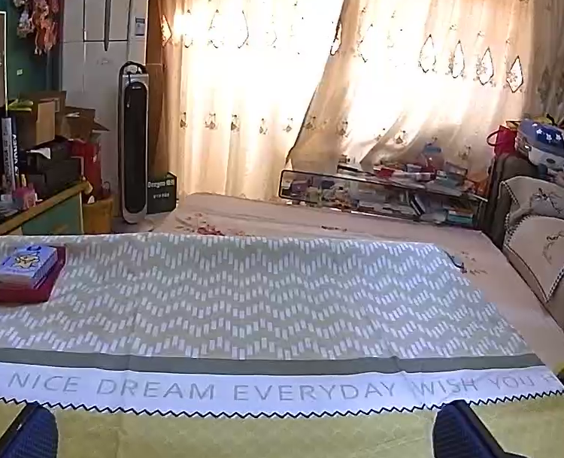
Q: How far away does the surface at (409,202) sit from the point where this was shot? (Unit: m) Number only.
A: 2.82
Q: Are the camera and the surface at (323,145) separated by more than 2 meters?
A: Yes
Q: How far is the surface at (186,162) from me, looking through this camera? (Unit: m) Number only.
A: 3.16
Q: Compute the depth of the surface at (512,438) in camera coordinates. (Unit: m) Number only.
A: 0.34
